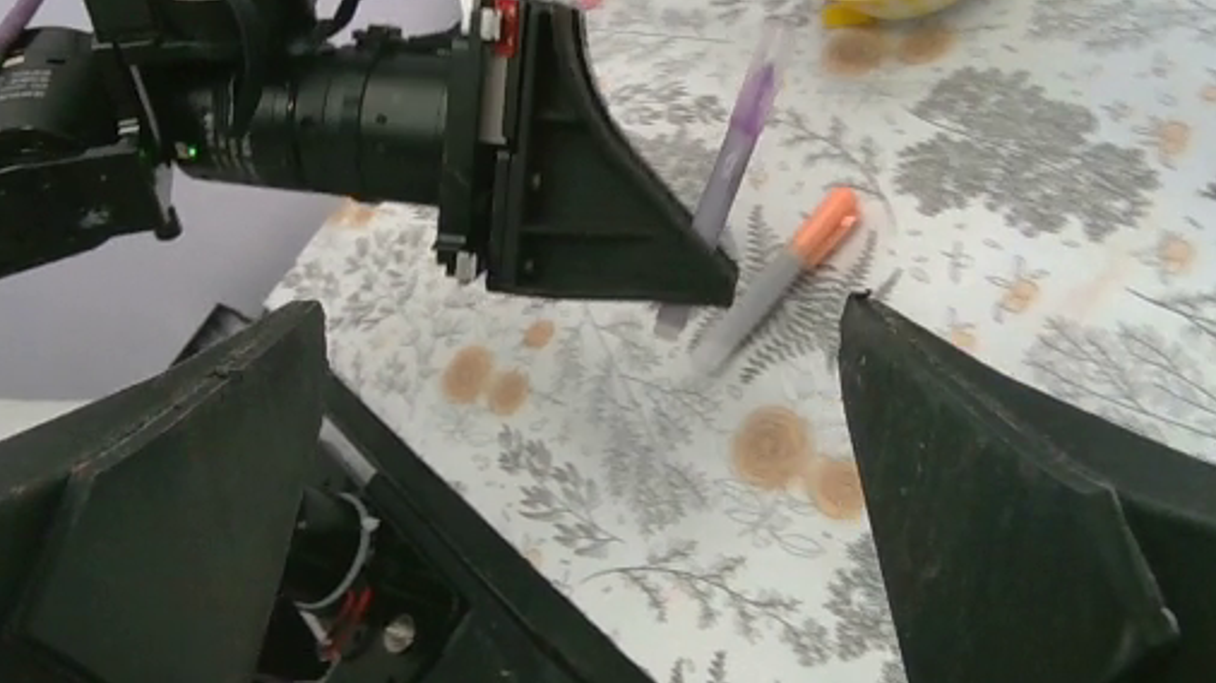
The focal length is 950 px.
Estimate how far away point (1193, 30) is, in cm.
43.2
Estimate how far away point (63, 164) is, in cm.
29.7
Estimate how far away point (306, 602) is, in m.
0.52
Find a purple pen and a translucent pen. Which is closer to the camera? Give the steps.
Purple pen: at (726, 186), depth ≈ 34.5 cm
Translucent pen: at (827, 227), depth ≈ 46.7 cm
Depths: 34.5 < 46.7
Closer to the camera: purple pen
